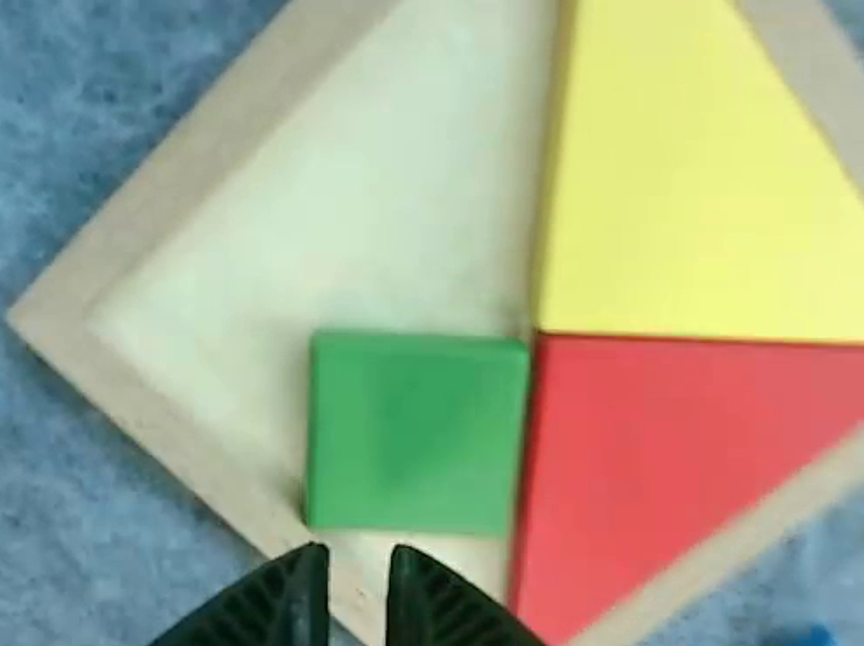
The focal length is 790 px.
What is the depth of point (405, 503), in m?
0.142
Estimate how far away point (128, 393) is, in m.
0.138
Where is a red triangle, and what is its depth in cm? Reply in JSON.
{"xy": [679, 454], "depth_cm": 13.9}
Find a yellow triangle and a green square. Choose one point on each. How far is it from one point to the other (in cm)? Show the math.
Yellow triangle: at (705, 195), depth ≈ 12.3 cm
Green square: at (417, 435), depth ≈ 13.7 cm
Gap in the image plane ≈ 5.8 cm
Depth gap = 13.7 − 12.3 = 1.4 cm
Straight-line distance = √(gap in the image plane² + depth gap²) = √(5.8² + 1.4²) = 6.0 cm
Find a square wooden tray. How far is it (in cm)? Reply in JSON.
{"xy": [160, 198], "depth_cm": 12.7}
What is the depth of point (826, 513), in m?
0.153
